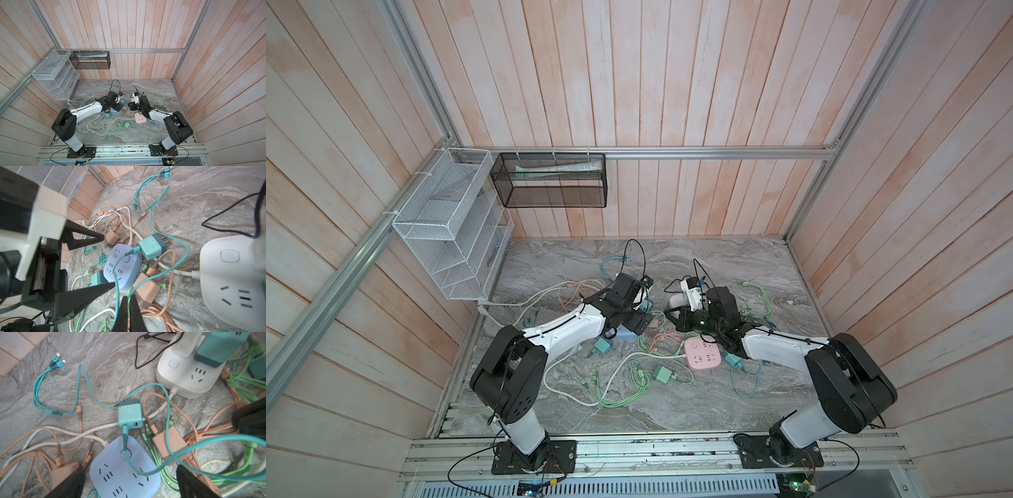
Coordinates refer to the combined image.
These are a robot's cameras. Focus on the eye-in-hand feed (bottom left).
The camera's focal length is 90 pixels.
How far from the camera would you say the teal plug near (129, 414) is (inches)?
About 6.1 inches.
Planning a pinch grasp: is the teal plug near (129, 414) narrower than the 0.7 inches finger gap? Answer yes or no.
No.
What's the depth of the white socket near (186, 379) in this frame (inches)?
About 6.1 inches.
